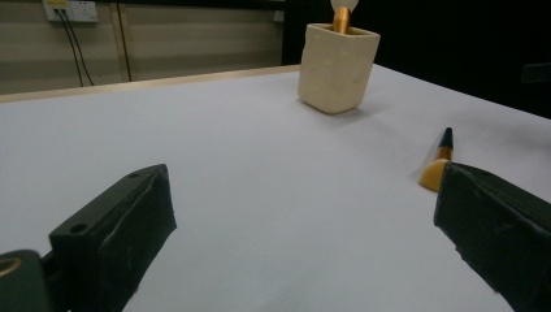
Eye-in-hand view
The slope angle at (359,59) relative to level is 89 deg.
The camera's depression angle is 32 deg.
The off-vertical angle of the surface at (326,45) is 2 deg.
